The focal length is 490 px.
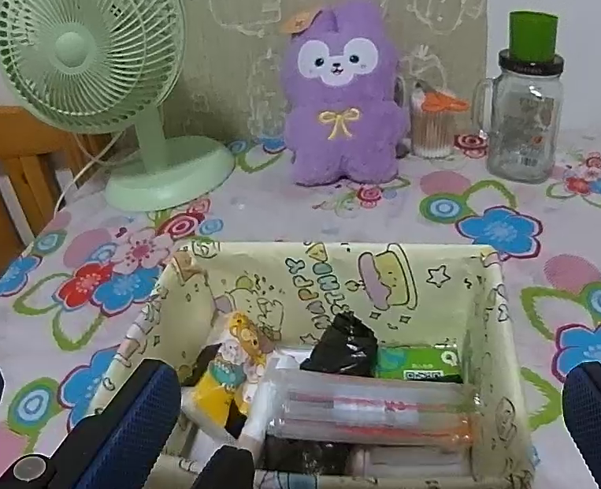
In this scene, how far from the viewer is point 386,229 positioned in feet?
1.498

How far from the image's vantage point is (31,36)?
0.389m

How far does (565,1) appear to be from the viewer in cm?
48.5

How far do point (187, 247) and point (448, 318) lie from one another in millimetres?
168

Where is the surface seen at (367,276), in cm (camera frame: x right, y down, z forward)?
(3.9, 1.9, 28.3)

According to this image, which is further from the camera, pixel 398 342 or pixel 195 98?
pixel 195 98

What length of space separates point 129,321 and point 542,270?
0.354m

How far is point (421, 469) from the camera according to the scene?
232 millimetres

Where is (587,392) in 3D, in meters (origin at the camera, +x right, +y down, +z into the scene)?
(0.061, 0.033, 0.089)

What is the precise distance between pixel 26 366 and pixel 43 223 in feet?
1.670

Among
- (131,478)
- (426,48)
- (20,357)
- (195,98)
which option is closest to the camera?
(131,478)

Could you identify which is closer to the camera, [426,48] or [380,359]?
[380,359]

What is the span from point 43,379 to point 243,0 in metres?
0.487

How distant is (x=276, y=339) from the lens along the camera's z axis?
32.4 centimetres

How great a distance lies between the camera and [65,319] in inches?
16.01

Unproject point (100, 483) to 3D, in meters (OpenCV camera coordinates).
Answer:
(-0.037, 0.042, 0.074)

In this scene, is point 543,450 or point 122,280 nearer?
point 543,450

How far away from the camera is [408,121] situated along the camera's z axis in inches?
20.81

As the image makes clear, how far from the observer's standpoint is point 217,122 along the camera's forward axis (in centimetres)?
66.9

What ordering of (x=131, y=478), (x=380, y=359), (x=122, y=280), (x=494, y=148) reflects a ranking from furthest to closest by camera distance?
(x=494, y=148) > (x=122, y=280) > (x=380, y=359) > (x=131, y=478)

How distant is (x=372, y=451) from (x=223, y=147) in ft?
1.516

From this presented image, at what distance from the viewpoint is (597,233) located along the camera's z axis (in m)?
0.401

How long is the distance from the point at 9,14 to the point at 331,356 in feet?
1.440
